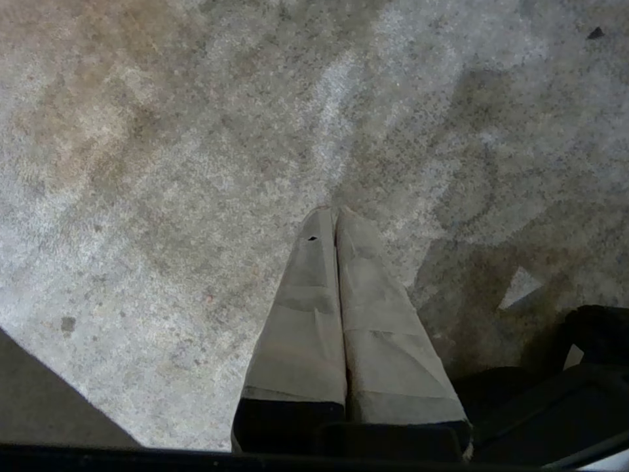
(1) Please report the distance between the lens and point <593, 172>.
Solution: 19.4 inches
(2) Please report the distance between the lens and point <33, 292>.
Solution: 20.6 inches
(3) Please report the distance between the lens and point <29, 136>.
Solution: 18.7 inches
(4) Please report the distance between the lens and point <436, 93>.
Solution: 18.5 inches
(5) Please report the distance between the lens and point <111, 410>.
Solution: 22.2 inches
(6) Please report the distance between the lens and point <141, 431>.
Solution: 22.5 inches
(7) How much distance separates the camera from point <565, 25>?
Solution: 17.9 inches
